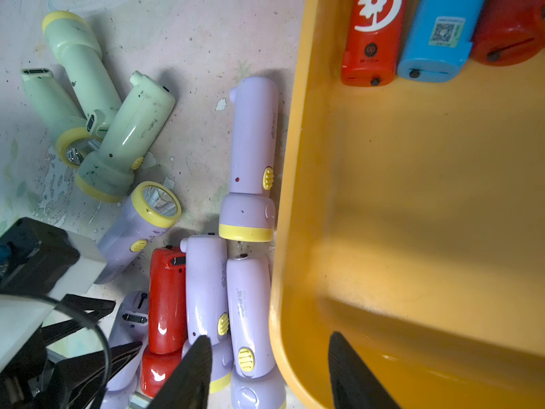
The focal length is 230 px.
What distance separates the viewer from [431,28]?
0.149 metres

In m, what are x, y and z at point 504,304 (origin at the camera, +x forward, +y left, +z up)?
(0.160, -0.158, -0.064)

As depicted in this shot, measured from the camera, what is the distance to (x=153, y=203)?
0.682ft

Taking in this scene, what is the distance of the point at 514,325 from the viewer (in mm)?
159

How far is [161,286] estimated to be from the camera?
0.665 feet

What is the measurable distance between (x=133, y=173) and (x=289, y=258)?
0.200m

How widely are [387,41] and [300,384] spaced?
0.676 ft

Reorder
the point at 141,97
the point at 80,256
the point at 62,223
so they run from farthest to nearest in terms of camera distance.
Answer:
the point at 62,223 → the point at 141,97 → the point at 80,256

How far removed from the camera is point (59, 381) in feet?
0.475

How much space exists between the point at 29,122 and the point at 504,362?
1.819 ft

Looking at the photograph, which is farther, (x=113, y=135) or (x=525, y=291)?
(x=113, y=135)

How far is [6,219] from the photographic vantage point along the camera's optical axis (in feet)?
1.064

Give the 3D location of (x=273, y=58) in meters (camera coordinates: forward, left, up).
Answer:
(0.212, -0.001, 0.123)

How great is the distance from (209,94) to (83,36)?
14.9cm

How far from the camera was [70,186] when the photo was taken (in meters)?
0.286

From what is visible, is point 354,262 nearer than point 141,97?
Yes

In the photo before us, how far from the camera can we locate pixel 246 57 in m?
0.219
